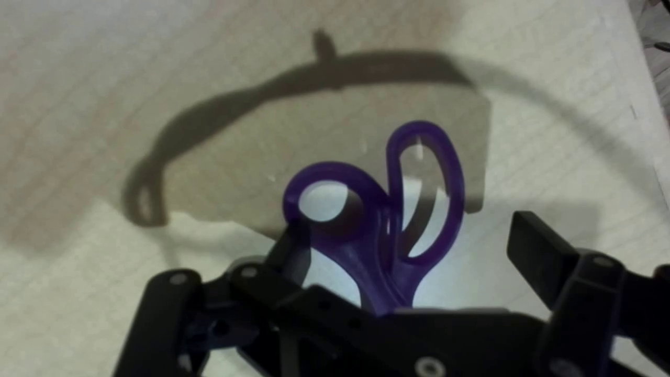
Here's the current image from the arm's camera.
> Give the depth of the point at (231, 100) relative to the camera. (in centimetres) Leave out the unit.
14.7
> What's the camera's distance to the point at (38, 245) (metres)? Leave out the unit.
0.146
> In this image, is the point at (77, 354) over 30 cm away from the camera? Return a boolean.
false
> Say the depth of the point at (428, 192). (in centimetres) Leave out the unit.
17.4
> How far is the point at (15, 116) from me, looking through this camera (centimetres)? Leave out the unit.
13.3
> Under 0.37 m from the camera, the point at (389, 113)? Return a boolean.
true
